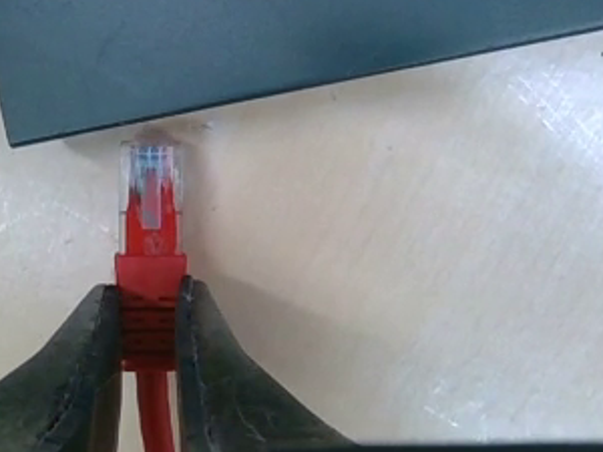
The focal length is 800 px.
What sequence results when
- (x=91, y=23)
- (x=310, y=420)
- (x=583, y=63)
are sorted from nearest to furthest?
(x=310, y=420), (x=91, y=23), (x=583, y=63)

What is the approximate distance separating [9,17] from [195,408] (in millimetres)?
72

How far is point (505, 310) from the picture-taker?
0.155 meters

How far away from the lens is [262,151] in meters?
0.149

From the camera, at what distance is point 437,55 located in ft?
0.399

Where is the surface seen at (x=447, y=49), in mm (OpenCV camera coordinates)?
(21, -26, 121)

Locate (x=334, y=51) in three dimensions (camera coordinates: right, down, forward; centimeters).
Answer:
(0.5, -2.6, 12.2)

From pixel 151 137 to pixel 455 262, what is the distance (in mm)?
61

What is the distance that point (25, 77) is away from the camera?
123 mm

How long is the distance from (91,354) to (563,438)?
9.7 cm

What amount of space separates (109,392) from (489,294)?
0.074m

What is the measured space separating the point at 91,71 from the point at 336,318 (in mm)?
67

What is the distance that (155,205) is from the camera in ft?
0.460

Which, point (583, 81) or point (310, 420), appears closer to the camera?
point (310, 420)

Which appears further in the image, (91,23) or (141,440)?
(141,440)

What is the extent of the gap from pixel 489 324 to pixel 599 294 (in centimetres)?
2.0

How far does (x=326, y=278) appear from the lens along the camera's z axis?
0.154m

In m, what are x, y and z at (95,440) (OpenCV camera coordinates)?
(-0.026, 0.027, 0.099)

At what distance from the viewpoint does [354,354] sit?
157 mm

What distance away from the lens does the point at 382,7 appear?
0.120 meters

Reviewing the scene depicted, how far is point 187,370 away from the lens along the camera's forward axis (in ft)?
0.332

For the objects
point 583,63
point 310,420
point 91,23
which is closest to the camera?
point 310,420

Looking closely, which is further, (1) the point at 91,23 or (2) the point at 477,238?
(2) the point at 477,238
